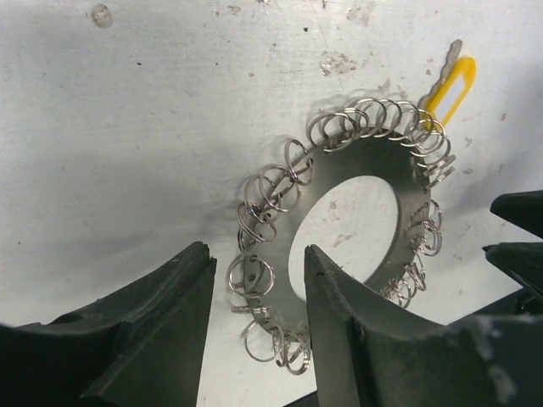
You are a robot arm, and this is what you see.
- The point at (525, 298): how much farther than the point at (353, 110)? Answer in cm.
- 22.5 centimeters
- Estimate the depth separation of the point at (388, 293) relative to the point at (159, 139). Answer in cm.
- 11.9 centimeters
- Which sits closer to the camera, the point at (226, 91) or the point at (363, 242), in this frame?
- the point at (226, 91)
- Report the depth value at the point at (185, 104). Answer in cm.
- 14.4 centimeters
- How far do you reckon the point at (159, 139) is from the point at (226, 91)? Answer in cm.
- 3.3 centimeters
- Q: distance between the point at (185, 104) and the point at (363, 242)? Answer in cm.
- 14.1 centimeters
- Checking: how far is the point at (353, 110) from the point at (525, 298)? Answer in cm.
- 36.7 centimeters
